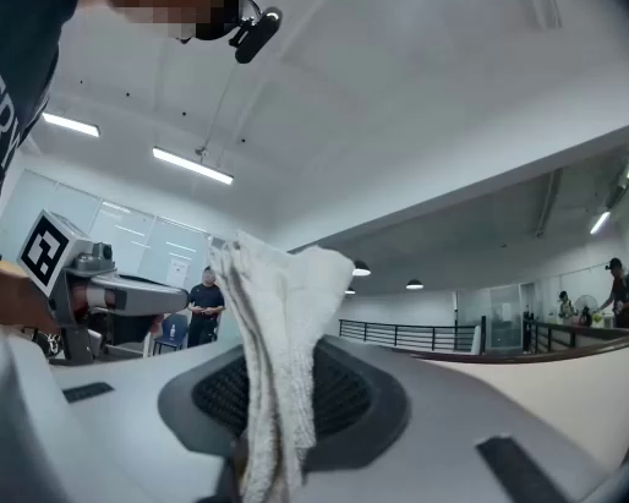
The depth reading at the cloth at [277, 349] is 0.3 feet.
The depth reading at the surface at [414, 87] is 5.1 feet.
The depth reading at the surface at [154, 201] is 8.6 feet.
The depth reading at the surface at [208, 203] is 10.9 feet.
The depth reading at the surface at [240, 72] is 5.2 feet.
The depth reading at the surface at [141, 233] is 7.8 feet.
